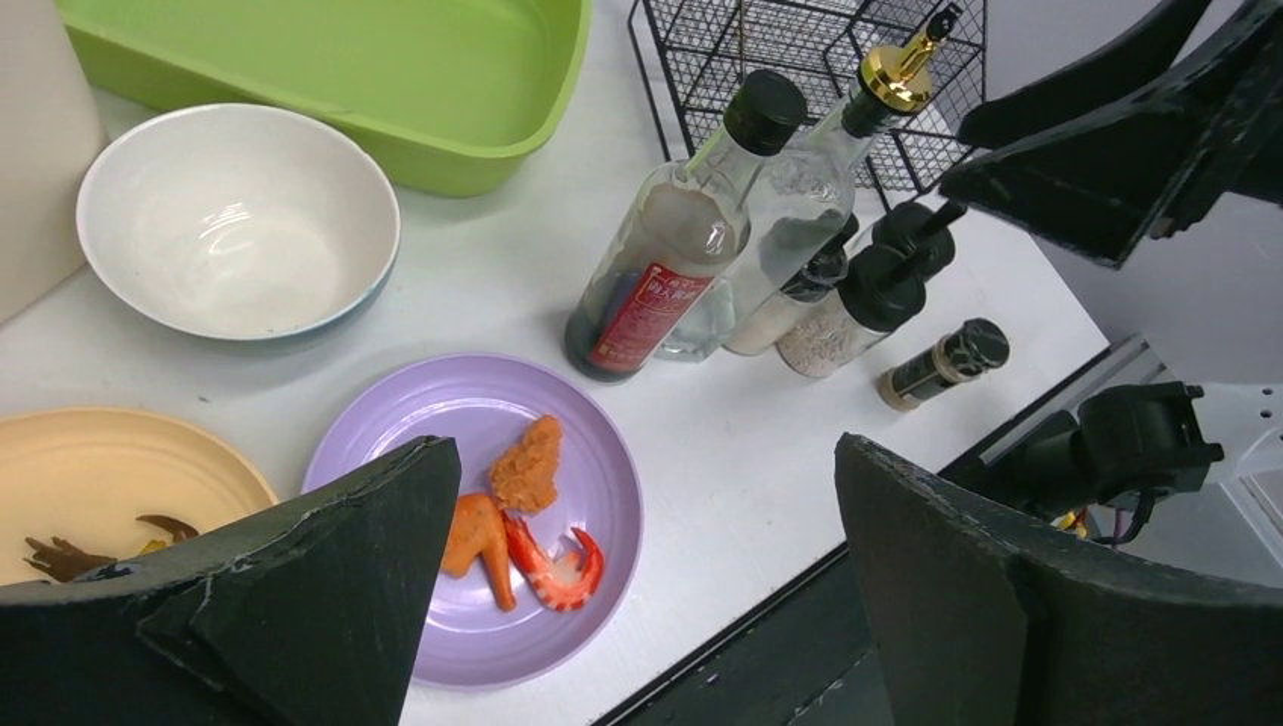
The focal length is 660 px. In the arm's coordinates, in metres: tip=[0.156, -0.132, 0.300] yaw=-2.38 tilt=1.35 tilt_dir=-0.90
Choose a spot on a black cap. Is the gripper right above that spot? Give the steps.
Black cap: at (763, 117)
Where the gripper would land: (476, 597)
Offset right in the image: about 0.065 m
Offset up in the image: about 0.165 m
Image right, in the arm's axes = (cos(yaw), sin(yaw)) = (cos(-2.38), sin(-2.38)) = (-0.724, -0.690)
Image up, in the arm's axes = (-sin(yaw), cos(yaw)) = (0.690, -0.724)
Move = offset right * image right + offset up * image up = 0.065 * (-0.724, -0.690) + 0.165 * (0.690, -0.724) = (0.067, -0.164) m
New position = tip + move = (0.156, -0.132) + (0.067, -0.164) = (0.223, -0.296) m
Distance to move = sqrt(0.067^2 + (-0.164)^2) = 0.177 m
Lined up (within 0.02 m)? 0.177 >= 0.02, so no
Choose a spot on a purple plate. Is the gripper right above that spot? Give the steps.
Purple plate: at (465, 397)
Where the gripper would land: (476, 597)
Offset right in the image: about -0.022 m
Offset up in the image: about 0.122 m
Image right, in the arm's axes = (cos(yaw), sin(yaw)) = (cos(-2.38), sin(-2.38)) = (-0.724, -0.690)
Image up, in the arm's axes = (-sin(yaw), cos(yaw)) = (0.690, -0.724)
Move = offset right * image right + offset up * image up = -0.022 * (-0.724, -0.690) + 0.122 * (0.690, -0.724) = (0.100, -0.073) m
New position = tip + move = (0.156, -0.132) + (0.100, -0.073) = (0.256, -0.205) m
Distance to move = sqrt(0.100^2 + (-0.073)^2) = 0.124 m
Lined up (within 0.02 m)? 0.124 >= 0.02, so no
